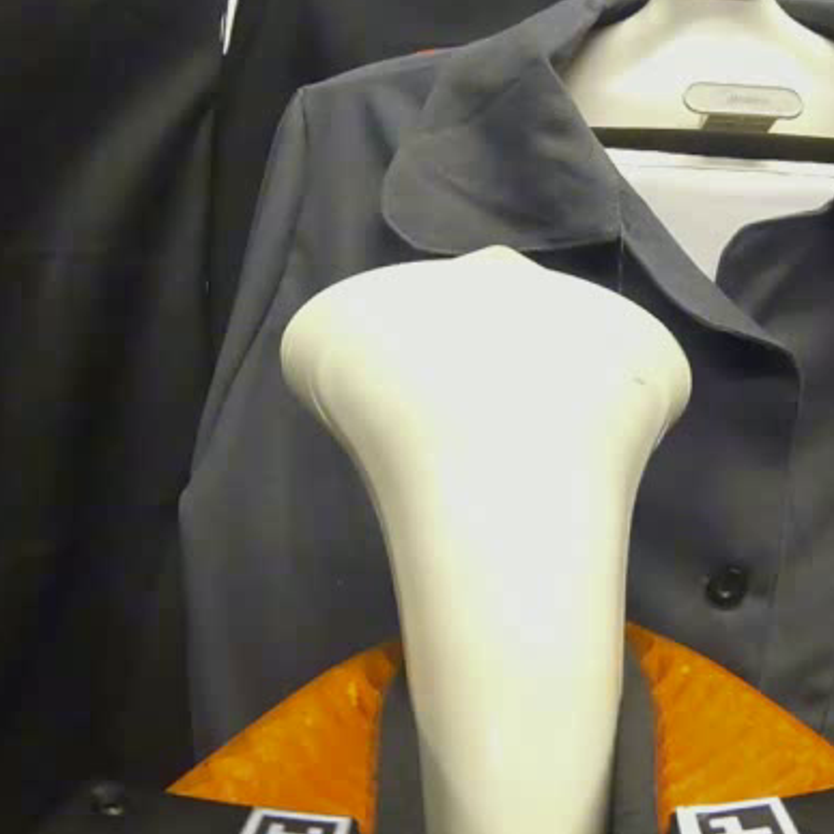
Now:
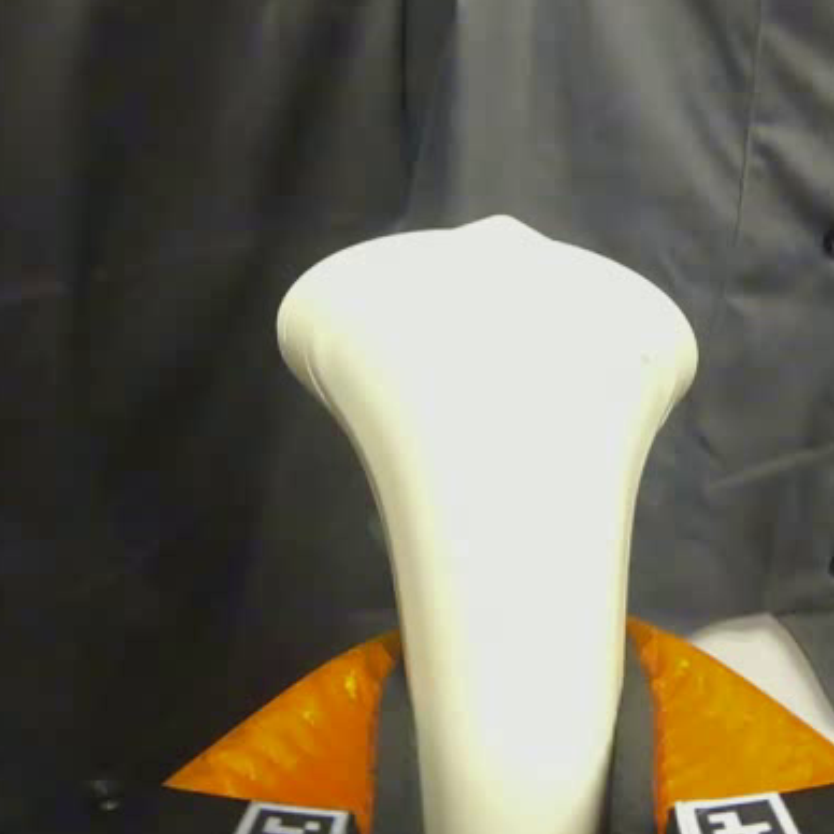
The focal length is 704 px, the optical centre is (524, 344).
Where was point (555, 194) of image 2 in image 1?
hidden
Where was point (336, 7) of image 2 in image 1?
[130, 252]
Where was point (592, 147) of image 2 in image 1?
hidden
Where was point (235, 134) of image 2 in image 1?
[19, 423]
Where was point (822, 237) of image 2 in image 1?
hidden
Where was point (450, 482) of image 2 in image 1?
moved
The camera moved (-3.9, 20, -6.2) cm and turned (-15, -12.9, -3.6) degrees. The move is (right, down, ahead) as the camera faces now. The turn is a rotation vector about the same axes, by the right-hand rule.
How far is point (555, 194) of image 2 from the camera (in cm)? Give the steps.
In image 1: hidden, so can't triangulate
Depth ≈ 35.2 cm
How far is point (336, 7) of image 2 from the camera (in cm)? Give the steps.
In image 1: (130, 252)
Lens distortion: too large to triangulate
Depth ≈ 98.2 cm
